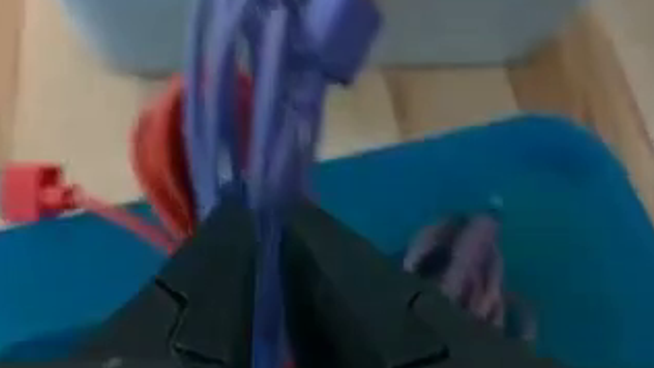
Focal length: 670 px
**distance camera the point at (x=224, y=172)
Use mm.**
111 mm

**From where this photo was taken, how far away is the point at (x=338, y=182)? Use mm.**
177 mm

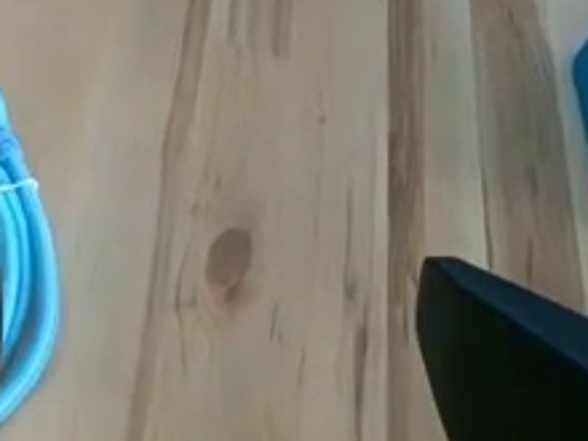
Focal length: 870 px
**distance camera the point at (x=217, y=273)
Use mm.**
334 mm

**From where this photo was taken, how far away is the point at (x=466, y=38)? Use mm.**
441 mm

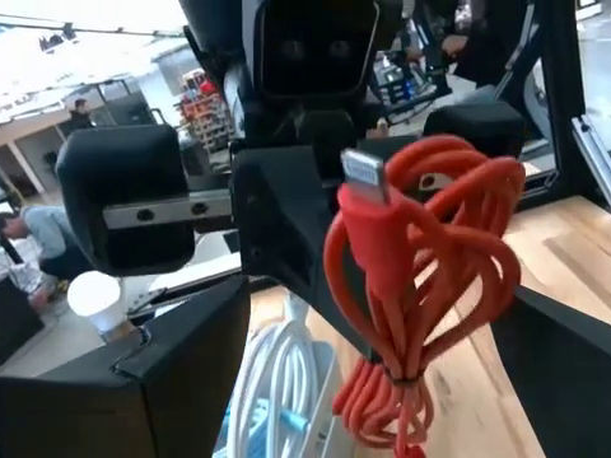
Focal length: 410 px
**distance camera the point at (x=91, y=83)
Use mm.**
4622 mm

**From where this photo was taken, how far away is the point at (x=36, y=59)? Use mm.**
4386 mm

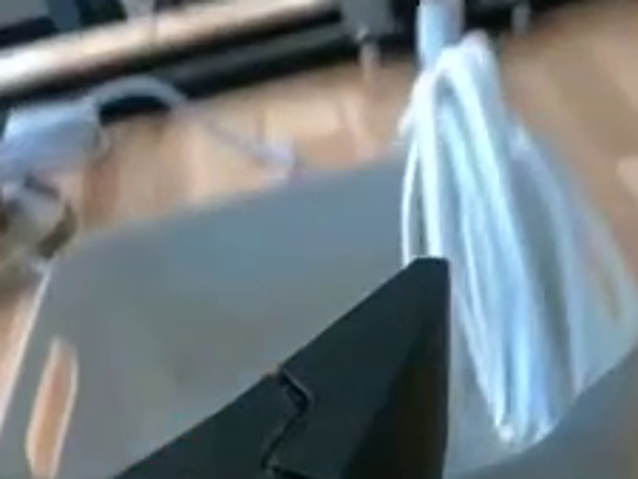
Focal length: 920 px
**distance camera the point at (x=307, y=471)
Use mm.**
64 mm

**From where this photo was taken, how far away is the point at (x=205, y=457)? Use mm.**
67 mm

